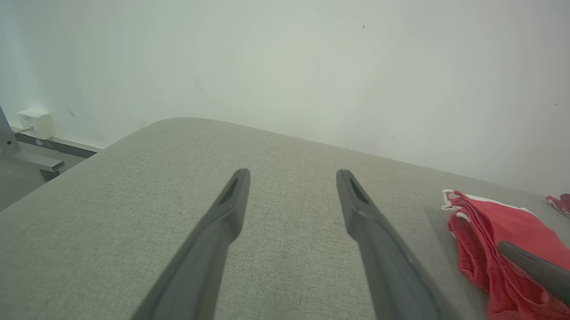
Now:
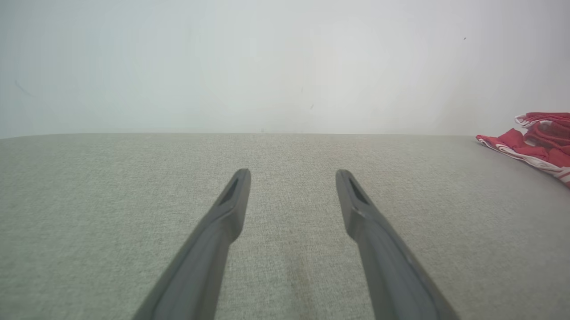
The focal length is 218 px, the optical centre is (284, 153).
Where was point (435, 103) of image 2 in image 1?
[517, 158]
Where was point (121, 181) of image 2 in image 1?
[280, 161]
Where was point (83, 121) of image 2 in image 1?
[226, 113]
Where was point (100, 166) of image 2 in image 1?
[265, 149]
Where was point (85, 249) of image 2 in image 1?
[276, 191]
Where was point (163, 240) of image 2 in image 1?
[313, 197]
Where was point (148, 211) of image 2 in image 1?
[301, 181]
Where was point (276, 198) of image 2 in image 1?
[373, 194]
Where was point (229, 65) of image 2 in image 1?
[337, 94]
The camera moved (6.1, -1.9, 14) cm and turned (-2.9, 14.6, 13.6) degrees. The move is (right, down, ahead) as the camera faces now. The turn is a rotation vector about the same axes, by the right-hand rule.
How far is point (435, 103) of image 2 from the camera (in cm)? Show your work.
Same point in image 1: (517, 158)
Lens distortion: too large to triangulate
Depth by eye: about 61.4 cm
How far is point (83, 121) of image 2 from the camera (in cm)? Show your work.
Same point in image 1: (226, 113)
Lens distortion: too large to triangulate
Depth by eye: about 42.8 cm
